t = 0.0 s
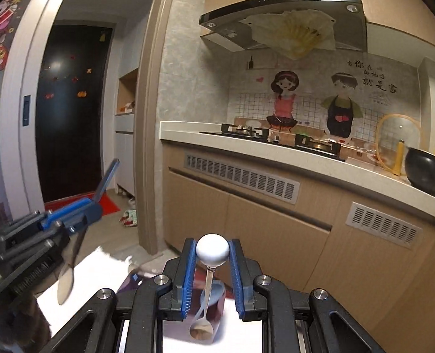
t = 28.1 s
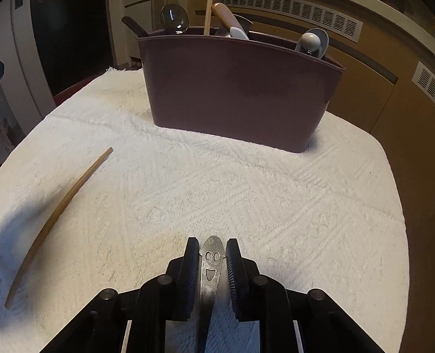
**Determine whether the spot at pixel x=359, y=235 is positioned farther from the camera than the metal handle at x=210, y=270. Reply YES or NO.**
YES.

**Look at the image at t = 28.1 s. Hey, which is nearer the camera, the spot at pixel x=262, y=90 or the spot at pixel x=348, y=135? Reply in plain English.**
The nearer one is the spot at pixel x=262, y=90.

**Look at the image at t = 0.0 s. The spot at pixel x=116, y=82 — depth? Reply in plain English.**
Roughly 1.86 metres from the viewpoint.

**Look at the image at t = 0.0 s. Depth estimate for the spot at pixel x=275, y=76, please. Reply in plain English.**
1.15 metres from the camera.

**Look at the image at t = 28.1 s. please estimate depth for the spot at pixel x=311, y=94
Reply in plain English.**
The spot at pixel x=311, y=94 sits about 0.14 metres away.

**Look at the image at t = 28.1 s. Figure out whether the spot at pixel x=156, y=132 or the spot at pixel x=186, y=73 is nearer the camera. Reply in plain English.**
Looks like the spot at pixel x=186, y=73.

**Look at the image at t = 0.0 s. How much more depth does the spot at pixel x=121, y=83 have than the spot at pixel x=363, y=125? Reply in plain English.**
Depth difference is 1.05 metres.

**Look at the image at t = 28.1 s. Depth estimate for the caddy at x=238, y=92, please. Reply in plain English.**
Looks like 0.16 metres.

